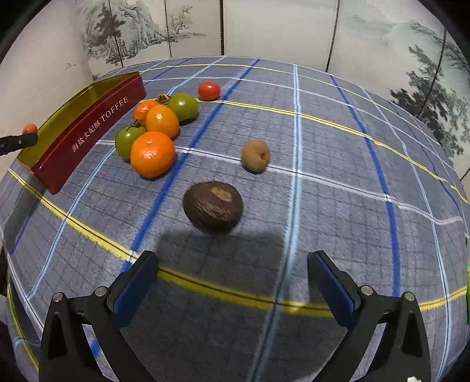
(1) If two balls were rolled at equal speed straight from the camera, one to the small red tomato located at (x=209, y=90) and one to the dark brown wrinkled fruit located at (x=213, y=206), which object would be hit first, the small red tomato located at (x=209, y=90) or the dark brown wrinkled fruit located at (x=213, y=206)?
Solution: The dark brown wrinkled fruit.
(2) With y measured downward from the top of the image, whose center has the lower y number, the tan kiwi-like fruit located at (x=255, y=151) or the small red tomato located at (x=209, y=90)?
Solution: The small red tomato.
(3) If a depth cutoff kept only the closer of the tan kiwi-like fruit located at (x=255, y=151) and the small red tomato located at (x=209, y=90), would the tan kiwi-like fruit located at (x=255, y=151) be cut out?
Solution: No.
